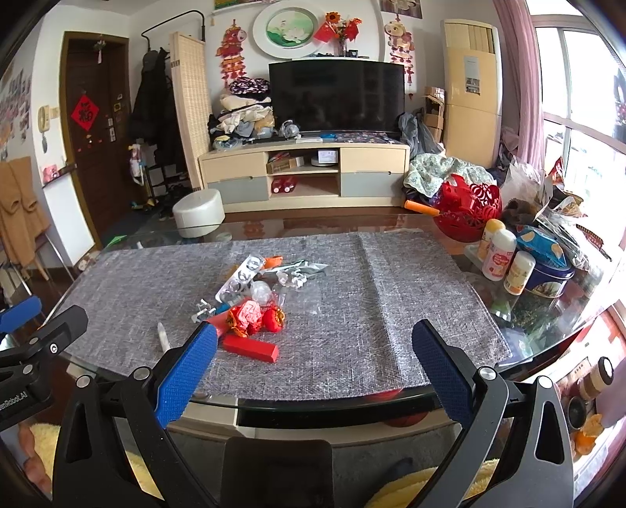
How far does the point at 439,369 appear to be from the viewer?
7.7 centimetres

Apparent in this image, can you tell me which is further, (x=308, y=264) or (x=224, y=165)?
(x=224, y=165)

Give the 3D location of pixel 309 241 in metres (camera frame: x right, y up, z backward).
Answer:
(-0.007, 0.036, -0.567)

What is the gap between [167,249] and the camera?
1.884 ft

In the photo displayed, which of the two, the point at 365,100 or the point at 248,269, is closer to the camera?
the point at 248,269

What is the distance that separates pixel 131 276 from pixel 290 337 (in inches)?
17.75

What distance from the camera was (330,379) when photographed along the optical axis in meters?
0.28

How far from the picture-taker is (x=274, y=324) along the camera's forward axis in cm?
33.8

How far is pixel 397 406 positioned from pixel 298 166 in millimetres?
1617

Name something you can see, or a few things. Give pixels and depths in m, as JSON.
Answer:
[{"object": "red basket", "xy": [470, 211], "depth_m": 0.462}]

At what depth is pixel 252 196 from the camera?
1.66m

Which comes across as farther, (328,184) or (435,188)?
(328,184)

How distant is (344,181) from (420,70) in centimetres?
133.5

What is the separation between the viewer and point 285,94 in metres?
1.56

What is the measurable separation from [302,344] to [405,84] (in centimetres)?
219.7

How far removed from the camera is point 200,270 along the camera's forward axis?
490 millimetres

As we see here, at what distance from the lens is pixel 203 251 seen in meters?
0.56

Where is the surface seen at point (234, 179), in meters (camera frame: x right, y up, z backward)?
(-0.551, 0.550, -1.583)
